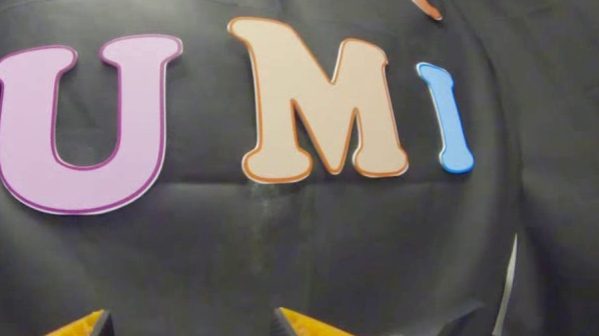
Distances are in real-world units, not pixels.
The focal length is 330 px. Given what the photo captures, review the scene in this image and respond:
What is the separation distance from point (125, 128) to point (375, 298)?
0.50 m

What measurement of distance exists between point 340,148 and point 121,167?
0.32 metres

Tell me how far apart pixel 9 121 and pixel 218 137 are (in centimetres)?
31.5

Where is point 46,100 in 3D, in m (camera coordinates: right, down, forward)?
(-0.346, -0.120, 0.354)

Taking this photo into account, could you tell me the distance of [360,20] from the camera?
648mm

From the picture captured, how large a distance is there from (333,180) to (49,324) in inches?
19.13

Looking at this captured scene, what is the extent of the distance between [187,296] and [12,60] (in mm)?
501

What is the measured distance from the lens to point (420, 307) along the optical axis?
559 mm

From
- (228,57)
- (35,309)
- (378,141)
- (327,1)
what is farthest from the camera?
(327,1)

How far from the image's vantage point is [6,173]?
1.043ft

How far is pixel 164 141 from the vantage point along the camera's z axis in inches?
15.57

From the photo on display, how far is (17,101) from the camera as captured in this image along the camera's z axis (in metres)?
0.34

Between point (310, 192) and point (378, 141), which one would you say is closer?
point (310, 192)

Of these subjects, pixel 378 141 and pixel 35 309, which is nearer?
pixel 35 309

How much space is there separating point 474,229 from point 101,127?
76.7 centimetres

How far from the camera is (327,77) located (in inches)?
20.81

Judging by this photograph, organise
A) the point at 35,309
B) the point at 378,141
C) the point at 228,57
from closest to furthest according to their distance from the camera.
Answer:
the point at 35,309 < the point at 228,57 < the point at 378,141

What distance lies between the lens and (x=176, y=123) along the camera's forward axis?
0.41m

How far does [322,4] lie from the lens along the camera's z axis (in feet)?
2.00

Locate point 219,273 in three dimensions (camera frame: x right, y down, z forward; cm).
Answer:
(-10.0, 16.2, 40.7)

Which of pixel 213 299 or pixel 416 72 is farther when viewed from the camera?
pixel 416 72

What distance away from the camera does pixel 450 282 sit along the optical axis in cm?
60.7

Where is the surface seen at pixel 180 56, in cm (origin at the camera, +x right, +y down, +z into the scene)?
(-16.3, -19.2, 43.4)
